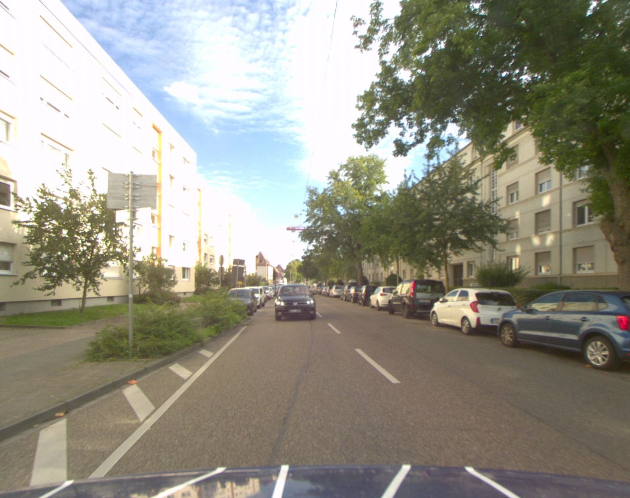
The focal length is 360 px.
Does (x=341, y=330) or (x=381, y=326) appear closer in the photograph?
(x=341, y=330)

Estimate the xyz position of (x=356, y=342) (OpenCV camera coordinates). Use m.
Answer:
(1.09, 2.60, 9.81)

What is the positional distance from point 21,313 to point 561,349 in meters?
19.3

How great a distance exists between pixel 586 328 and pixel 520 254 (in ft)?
86.6

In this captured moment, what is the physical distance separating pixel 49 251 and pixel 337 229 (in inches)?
1738

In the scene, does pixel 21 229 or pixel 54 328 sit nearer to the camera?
pixel 54 328

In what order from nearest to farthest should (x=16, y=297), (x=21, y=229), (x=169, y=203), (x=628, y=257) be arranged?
(x=628, y=257) → (x=21, y=229) → (x=16, y=297) → (x=169, y=203)

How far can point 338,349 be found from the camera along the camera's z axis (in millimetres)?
8895

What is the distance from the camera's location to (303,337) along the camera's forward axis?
1136cm

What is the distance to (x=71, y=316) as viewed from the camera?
14572 millimetres

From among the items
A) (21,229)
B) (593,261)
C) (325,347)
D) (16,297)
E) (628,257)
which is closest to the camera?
(325,347)

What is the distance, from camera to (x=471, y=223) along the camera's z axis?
2241cm

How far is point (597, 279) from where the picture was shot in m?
23.1

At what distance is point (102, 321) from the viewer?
46.4ft

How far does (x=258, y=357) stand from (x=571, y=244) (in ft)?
82.2

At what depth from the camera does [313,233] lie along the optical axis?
50147mm

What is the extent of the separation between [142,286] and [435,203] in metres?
21.1

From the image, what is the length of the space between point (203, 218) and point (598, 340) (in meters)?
47.9

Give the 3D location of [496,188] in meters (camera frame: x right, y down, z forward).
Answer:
(16.45, -5.35, 35.29)

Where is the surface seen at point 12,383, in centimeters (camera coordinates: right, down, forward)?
(-514, 226, 547)

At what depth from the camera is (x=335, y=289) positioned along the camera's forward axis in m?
44.1

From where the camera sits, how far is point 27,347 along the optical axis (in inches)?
343

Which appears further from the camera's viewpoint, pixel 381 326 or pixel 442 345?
pixel 381 326
